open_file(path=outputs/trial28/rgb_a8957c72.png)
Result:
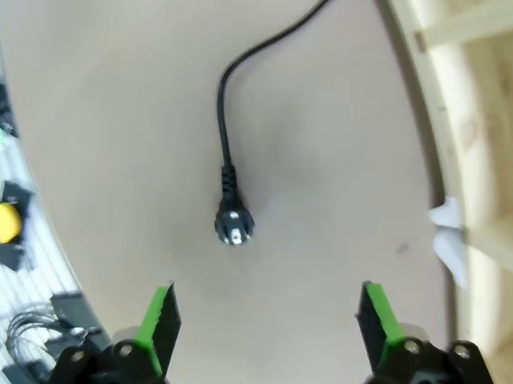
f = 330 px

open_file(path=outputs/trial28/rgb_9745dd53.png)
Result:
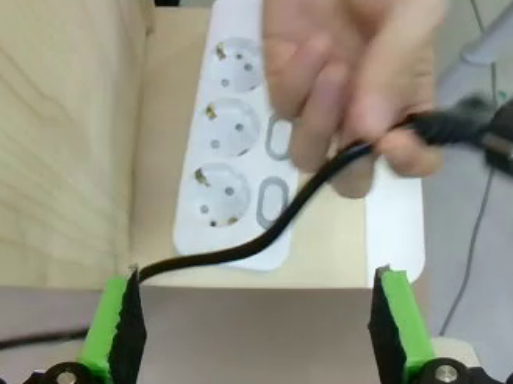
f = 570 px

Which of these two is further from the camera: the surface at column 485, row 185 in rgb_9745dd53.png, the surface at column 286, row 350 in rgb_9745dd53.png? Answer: The surface at column 485, row 185 in rgb_9745dd53.png.
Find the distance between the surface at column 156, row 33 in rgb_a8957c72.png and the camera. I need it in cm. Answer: 28.8 centimetres.
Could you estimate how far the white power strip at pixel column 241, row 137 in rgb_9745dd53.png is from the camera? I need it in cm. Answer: 34.2 centimetres.
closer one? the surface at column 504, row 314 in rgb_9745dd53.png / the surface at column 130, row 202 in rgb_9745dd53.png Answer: The surface at column 130, row 202 in rgb_9745dd53.png.
